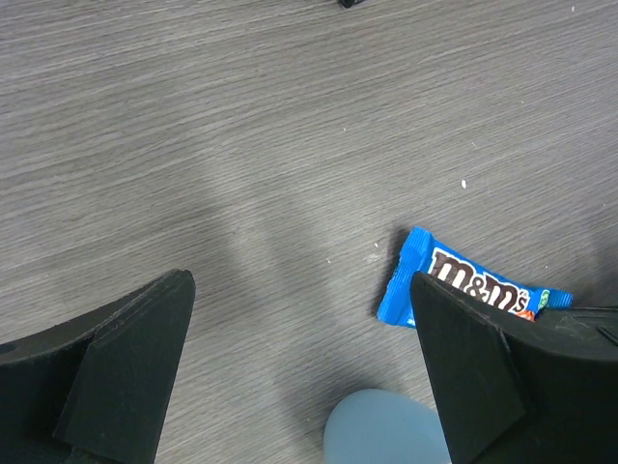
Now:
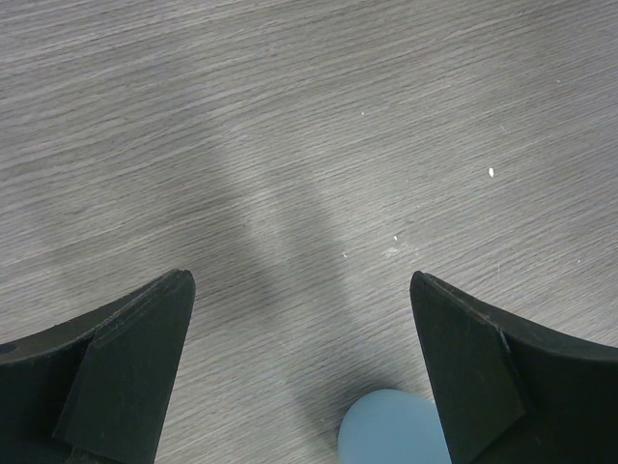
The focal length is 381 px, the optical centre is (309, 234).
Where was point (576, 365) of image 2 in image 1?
on the gripper
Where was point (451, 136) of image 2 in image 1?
[426, 151]
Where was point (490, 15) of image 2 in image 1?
[459, 42]
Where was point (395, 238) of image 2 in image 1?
[376, 245]
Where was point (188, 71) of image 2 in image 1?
[183, 88]
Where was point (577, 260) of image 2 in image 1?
[545, 266]
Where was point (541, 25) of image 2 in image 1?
[505, 52]
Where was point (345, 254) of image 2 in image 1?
[329, 260]
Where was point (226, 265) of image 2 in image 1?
[217, 270]
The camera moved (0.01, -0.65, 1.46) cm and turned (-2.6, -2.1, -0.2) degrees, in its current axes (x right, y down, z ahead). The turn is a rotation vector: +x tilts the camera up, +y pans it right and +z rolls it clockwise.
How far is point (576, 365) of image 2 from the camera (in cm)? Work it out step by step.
Same point in image 1: it moves with the camera, so can't triangulate
Estimated depth ≈ 6.4 cm
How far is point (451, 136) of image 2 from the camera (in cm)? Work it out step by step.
Same point in image 1: (426, 151)
Lens distortion: small
With the camera's turn undone = (426, 151) rotated by (2.6, 2.1, 0.2) degrees = (443, 132)
Shift in x = 443 − 451 = -8 px, too small to triangulate
Estimated depth ≈ 24.2 cm
